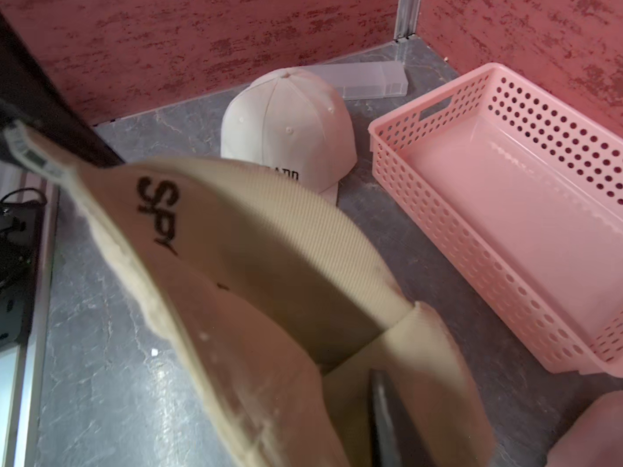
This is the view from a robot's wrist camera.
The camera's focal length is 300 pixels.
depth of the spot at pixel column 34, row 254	0.419 m
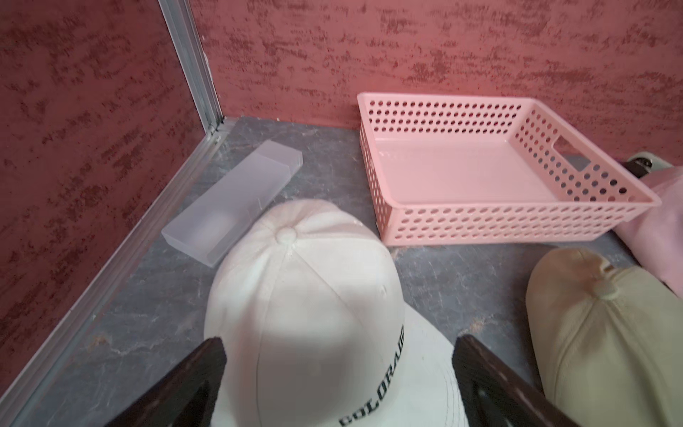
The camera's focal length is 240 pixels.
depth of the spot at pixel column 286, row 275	0.150 m
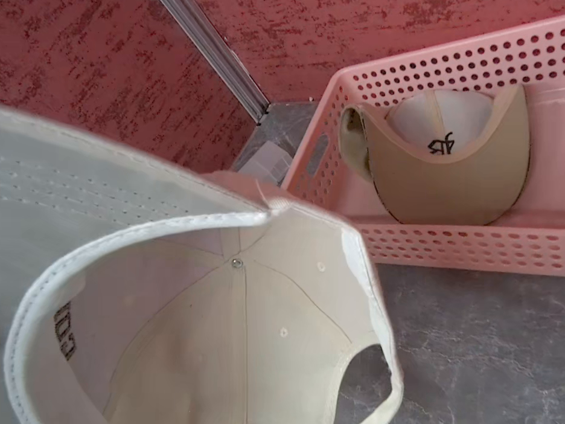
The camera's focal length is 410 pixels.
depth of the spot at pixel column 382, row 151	0.441 m
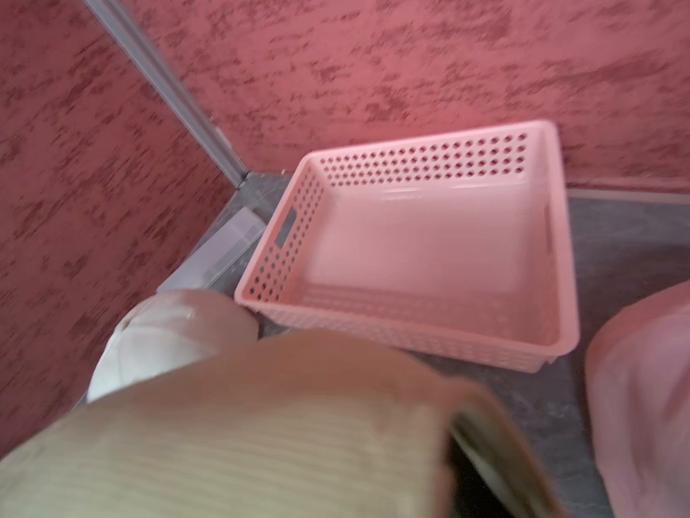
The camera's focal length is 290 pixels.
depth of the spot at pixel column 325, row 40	0.370 m
